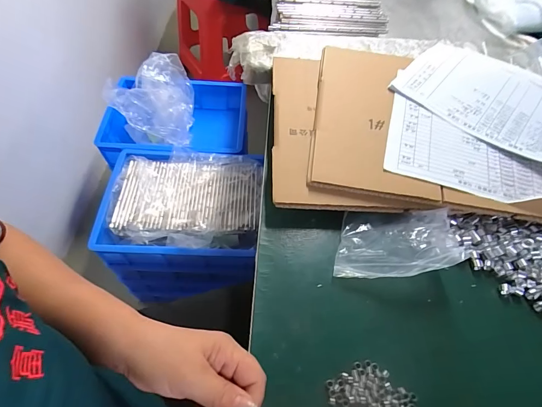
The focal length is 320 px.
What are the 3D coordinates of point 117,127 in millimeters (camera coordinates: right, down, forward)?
(-477, -237, 1011)

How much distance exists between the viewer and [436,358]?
1.122ft

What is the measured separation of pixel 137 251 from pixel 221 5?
1.073 m

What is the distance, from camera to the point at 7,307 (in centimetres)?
18.7

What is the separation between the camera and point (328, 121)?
46.3 cm

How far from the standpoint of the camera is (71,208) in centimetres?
136.6

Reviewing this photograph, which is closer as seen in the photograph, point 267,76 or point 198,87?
point 267,76

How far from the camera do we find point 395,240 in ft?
1.193

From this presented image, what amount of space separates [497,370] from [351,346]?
0.159 metres

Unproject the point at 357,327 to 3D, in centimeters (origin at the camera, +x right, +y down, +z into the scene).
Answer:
(9.2, 13.2, 34.7)

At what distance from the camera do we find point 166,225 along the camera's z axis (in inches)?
30.93

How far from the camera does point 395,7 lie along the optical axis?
2.484ft

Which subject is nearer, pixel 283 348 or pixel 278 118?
pixel 283 348

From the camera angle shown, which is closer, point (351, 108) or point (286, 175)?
point (286, 175)

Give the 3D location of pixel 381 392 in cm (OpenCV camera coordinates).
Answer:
(10.6, 18.2, 31.3)

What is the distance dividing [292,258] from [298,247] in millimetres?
17

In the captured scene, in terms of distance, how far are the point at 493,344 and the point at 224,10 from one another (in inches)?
55.97

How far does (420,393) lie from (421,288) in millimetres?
112

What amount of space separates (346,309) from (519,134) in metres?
0.360

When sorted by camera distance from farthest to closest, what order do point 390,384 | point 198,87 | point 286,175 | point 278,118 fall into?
point 198,87, point 278,118, point 286,175, point 390,384

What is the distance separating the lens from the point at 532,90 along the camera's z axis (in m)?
0.517

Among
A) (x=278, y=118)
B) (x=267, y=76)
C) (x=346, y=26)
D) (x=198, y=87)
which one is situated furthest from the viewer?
(x=198, y=87)

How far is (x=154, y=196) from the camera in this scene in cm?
81.9
